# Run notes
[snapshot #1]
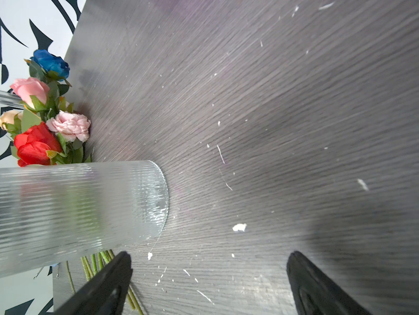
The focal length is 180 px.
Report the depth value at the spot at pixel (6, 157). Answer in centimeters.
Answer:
60.7 cm
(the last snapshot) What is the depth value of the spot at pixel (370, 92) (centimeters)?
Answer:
8.8 cm
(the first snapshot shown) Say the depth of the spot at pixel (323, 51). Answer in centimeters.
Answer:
10.2 cm
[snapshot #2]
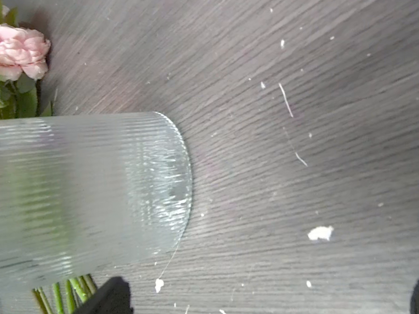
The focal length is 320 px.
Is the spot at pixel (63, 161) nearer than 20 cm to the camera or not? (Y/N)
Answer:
Y
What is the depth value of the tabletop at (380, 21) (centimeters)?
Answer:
10.3 cm
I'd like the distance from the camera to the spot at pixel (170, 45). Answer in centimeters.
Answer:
20.9 cm
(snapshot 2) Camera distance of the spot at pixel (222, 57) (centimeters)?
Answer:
17.1 cm
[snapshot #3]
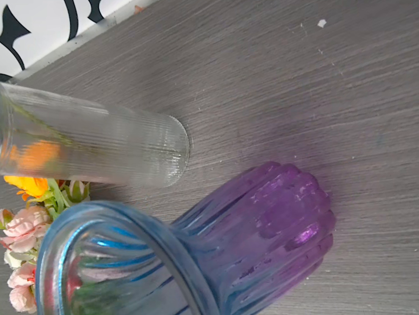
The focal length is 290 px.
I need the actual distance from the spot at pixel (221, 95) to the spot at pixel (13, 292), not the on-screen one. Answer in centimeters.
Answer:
41.6 cm
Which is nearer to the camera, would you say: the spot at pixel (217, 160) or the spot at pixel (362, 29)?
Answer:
the spot at pixel (362, 29)
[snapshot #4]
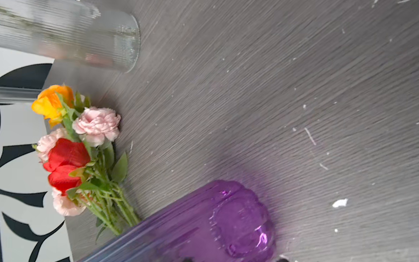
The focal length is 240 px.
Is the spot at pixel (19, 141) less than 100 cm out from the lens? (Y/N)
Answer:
Y
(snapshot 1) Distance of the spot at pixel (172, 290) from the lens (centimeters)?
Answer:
18.4 cm
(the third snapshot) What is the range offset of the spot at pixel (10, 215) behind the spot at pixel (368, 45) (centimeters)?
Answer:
17.5 cm
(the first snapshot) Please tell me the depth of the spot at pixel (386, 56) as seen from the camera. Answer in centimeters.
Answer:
8.5 cm
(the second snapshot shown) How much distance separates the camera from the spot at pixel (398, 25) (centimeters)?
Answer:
9.7 cm
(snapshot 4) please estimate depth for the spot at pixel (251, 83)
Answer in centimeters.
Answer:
24.0 cm
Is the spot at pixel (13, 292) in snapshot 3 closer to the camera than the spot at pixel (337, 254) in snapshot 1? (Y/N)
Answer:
N
